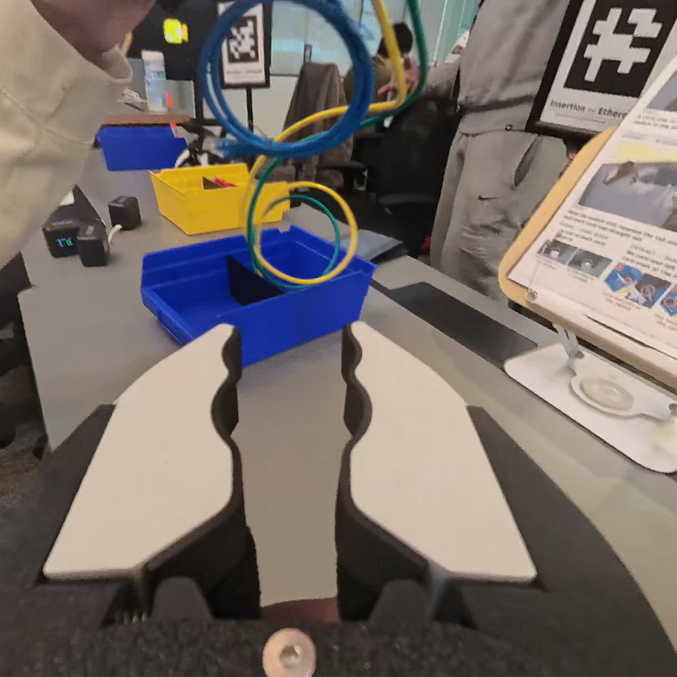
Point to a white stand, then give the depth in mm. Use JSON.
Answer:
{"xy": [614, 391], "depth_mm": 625}

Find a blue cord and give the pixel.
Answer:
(281,70)

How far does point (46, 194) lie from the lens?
34.4 centimetres

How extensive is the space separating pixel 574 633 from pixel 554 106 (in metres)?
1.209

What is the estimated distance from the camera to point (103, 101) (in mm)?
322

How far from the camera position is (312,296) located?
59.5 cm

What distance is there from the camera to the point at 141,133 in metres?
1.491

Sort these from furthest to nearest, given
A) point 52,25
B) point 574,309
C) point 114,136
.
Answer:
point 114,136 > point 574,309 > point 52,25

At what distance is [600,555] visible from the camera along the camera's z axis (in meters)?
0.067

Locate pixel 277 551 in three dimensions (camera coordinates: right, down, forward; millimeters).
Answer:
(-58, 190, 366)

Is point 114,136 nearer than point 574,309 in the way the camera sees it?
No

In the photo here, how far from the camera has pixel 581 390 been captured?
62.1 centimetres

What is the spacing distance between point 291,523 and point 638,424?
0.465 m

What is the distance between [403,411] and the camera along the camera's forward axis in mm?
93

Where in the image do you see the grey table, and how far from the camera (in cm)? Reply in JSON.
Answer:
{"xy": [93, 325], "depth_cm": 62.6}

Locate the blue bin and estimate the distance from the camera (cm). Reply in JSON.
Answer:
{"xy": [204, 303], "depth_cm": 71.2}

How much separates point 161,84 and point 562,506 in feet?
7.228

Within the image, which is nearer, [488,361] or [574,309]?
[574,309]

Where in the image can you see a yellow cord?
[391, 40]

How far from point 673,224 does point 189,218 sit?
855mm

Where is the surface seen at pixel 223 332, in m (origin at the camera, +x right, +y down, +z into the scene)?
(-0.033, -0.001, 0.116)

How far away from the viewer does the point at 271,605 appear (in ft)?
1.075
